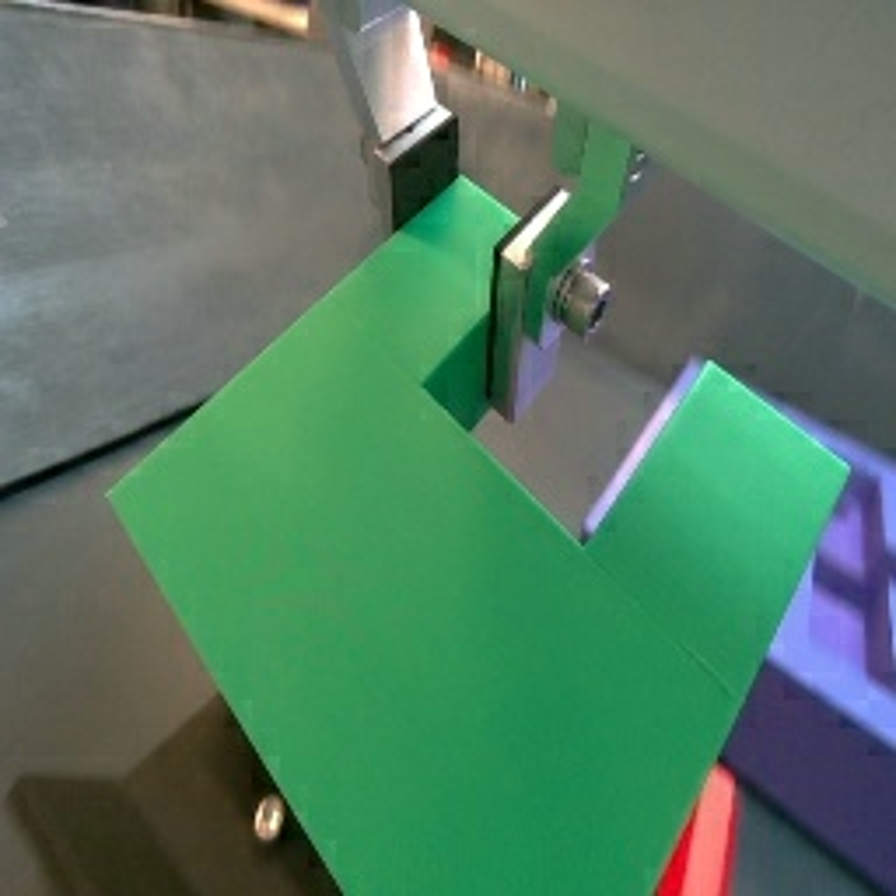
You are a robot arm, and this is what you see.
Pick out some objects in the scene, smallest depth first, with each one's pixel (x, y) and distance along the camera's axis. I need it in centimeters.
1. black plastic part: [180, 824], 18.3 cm
2. red plastic part: [701, 862], 19.5 cm

